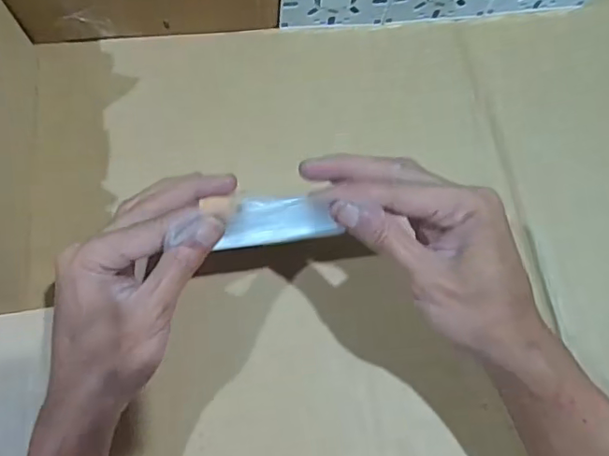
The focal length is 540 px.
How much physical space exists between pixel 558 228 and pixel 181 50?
32.6 centimetres

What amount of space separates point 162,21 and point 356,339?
28.9 centimetres

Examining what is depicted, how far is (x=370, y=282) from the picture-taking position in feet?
1.281

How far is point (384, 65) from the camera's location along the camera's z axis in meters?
0.447

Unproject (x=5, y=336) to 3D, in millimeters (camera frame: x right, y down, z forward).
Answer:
(-209, 75, 369)

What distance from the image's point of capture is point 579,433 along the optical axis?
291 millimetres

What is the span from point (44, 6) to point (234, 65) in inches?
5.93

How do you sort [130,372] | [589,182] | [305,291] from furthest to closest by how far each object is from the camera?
[589,182]
[305,291]
[130,372]

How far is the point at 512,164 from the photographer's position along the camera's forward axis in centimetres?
43.2

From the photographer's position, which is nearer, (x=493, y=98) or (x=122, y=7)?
(x=122, y=7)

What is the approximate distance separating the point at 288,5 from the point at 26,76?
0.712 feet

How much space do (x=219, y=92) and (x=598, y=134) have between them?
0.300 meters

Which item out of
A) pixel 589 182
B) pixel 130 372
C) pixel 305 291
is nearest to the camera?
pixel 130 372

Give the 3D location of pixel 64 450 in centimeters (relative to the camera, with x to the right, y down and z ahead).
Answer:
(-12.0, 11.0, 26.8)

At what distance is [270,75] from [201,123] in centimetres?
7.3

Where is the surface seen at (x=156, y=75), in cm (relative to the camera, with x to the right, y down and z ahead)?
(-12.1, -12.6, 42.9)

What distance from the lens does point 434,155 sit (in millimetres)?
428

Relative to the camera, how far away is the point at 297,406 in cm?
37.3

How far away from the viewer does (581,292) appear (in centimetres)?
40.4

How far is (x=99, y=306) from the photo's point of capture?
27.6cm

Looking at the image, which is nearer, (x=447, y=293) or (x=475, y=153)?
(x=447, y=293)

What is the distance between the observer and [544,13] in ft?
1.544

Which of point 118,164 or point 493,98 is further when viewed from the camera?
point 493,98
